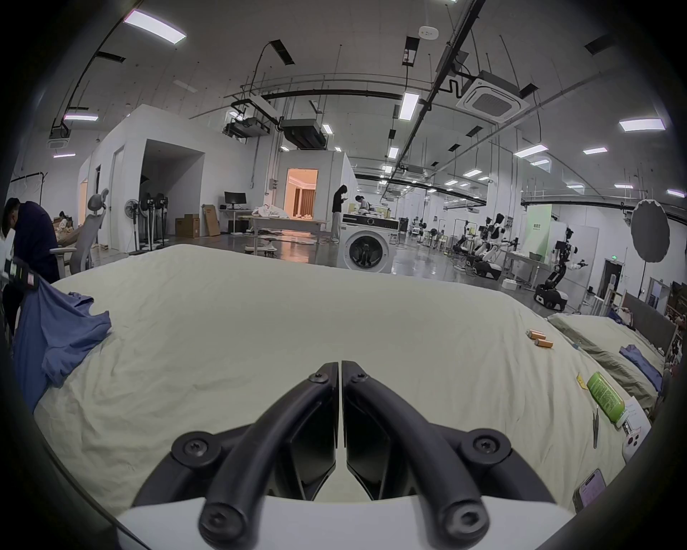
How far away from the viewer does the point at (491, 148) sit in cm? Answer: 531 centimeters
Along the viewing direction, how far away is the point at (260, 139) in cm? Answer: 558 centimeters
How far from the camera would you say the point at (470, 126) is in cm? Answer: 543 centimeters
